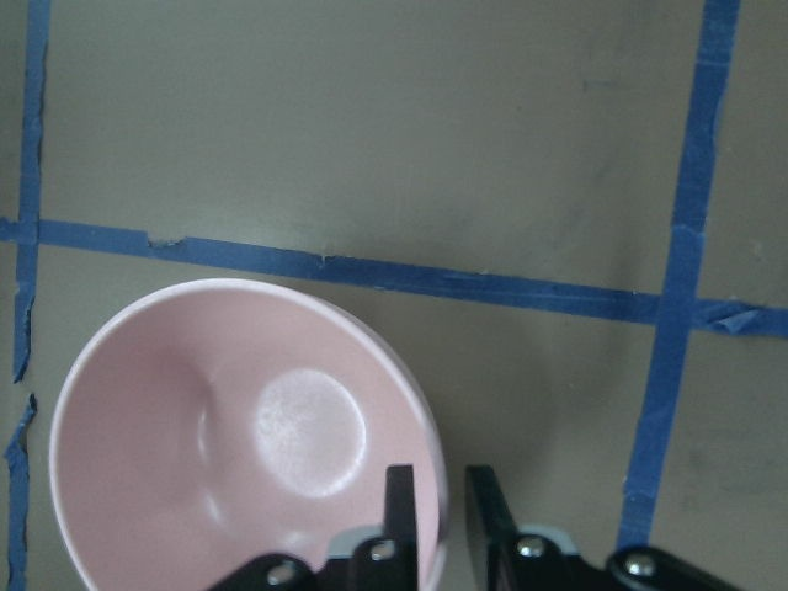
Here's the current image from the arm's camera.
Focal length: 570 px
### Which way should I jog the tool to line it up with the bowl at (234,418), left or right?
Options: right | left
left

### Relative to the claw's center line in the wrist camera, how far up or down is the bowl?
0.009 m up

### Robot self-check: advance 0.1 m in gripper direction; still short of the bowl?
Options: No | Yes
No

